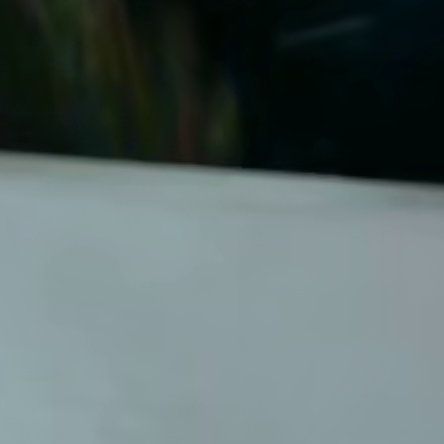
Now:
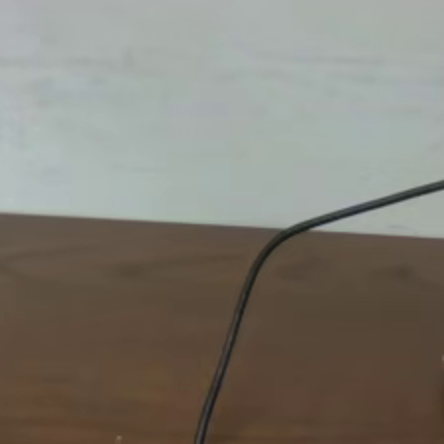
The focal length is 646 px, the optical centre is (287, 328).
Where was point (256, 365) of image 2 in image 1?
out of view
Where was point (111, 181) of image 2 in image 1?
out of view
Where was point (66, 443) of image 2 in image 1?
out of view
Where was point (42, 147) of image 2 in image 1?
out of view
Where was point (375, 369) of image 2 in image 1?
out of view
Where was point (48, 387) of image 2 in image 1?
out of view
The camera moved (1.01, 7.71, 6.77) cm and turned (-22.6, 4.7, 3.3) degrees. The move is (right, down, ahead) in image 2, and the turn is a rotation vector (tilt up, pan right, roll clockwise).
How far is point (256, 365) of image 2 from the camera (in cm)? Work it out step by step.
In image 1: out of view, so can't triangulate
Depth ≈ 42.3 cm
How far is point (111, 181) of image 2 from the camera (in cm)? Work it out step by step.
In image 1: out of view, so can't triangulate
Depth ≈ 59.9 cm
